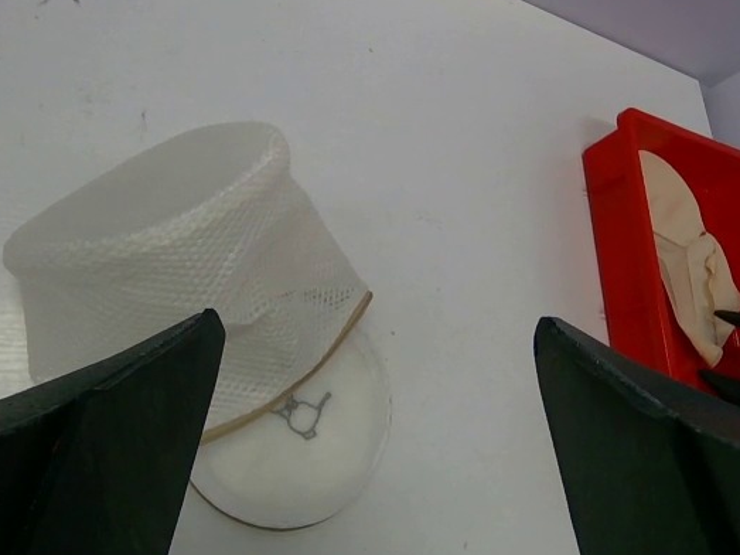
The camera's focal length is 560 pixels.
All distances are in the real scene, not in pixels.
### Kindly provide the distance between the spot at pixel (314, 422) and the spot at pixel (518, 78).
44.5 cm

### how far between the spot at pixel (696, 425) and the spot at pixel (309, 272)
32.3 cm

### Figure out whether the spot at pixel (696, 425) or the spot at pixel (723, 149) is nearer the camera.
the spot at pixel (696, 425)

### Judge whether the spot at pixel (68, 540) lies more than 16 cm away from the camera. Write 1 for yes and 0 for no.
0

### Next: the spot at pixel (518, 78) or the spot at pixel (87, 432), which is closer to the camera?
the spot at pixel (87, 432)

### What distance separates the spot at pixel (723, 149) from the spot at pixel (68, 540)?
77.7 cm

